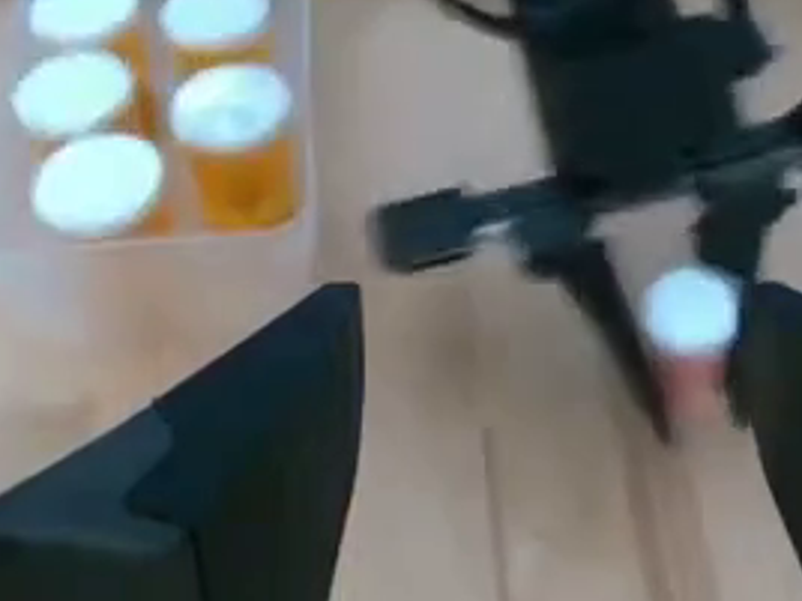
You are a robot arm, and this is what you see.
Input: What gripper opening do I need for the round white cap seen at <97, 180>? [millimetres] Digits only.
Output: 43
